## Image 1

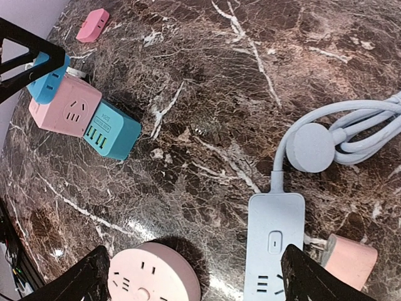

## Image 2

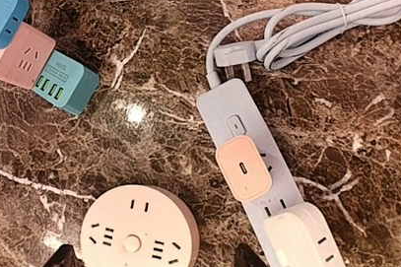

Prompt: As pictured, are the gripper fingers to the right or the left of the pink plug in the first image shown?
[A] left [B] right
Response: B

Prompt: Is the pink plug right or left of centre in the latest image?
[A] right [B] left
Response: B

